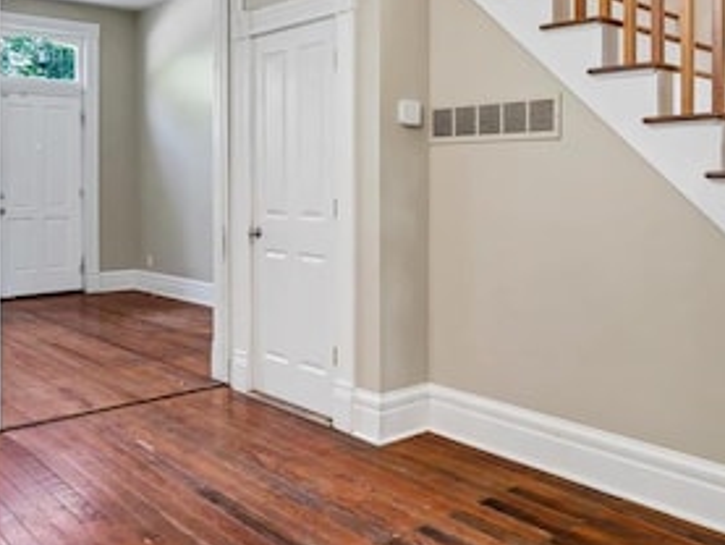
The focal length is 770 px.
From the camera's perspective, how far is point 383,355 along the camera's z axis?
3824 millimetres

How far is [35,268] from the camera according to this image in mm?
8464

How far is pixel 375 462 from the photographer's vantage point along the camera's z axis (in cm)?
360

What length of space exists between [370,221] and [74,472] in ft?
5.50

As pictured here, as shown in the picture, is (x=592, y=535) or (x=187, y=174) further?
(x=187, y=174)

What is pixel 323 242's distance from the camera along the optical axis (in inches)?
161

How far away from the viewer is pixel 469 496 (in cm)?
319

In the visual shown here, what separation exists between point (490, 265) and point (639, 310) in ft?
2.67

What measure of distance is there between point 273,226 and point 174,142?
4308 millimetres

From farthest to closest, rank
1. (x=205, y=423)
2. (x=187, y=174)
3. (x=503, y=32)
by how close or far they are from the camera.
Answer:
(x=187, y=174), (x=205, y=423), (x=503, y=32)

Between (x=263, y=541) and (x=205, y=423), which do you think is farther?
(x=205, y=423)

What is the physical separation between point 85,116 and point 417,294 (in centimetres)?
603

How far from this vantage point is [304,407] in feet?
14.1

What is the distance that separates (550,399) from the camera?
343 centimetres

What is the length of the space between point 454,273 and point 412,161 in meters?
0.60

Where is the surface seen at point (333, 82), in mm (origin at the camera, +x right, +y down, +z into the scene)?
(-138, -986, 3919)

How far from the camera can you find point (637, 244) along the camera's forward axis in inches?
118

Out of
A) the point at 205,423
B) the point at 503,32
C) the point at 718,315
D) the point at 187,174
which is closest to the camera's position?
the point at 718,315

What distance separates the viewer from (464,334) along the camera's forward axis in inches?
150

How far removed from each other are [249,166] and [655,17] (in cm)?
252

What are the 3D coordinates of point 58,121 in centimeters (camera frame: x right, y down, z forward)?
(-322, -165, 850)

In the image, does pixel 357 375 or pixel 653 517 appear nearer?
pixel 653 517

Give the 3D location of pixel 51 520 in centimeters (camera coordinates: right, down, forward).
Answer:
(-113, 89, 313)
